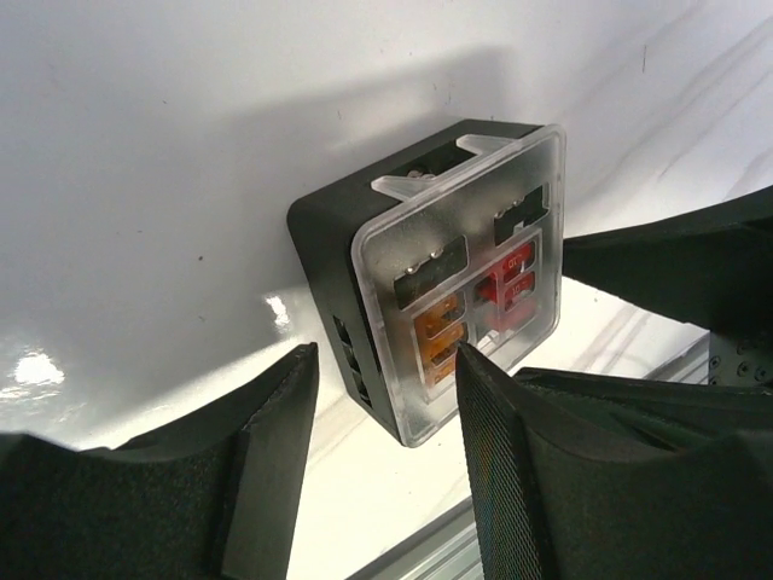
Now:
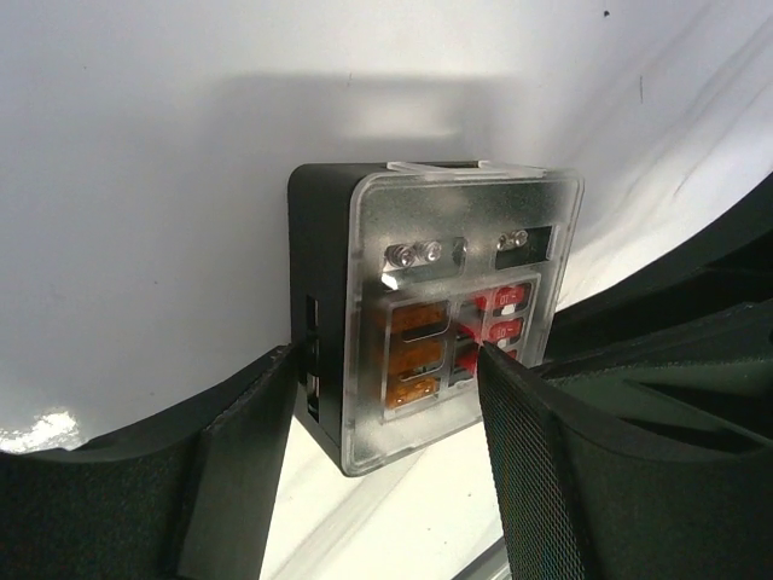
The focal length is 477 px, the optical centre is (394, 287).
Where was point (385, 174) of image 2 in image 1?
moved
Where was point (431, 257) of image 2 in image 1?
moved
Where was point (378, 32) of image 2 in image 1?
out of view
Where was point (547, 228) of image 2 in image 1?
moved
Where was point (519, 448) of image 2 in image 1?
on the gripper
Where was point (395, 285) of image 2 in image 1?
moved
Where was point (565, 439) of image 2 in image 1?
on the gripper
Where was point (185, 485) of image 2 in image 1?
on the gripper
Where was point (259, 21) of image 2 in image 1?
out of view
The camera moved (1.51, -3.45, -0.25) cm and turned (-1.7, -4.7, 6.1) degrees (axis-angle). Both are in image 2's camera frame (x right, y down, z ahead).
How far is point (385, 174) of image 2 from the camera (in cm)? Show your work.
In image 1: it moved, so can't triangulate
Estimated depth ≈ 10.9 cm
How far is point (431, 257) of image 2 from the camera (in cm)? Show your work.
In image 1: it moved, so can't triangulate
Estimated depth ≈ 12.6 cm
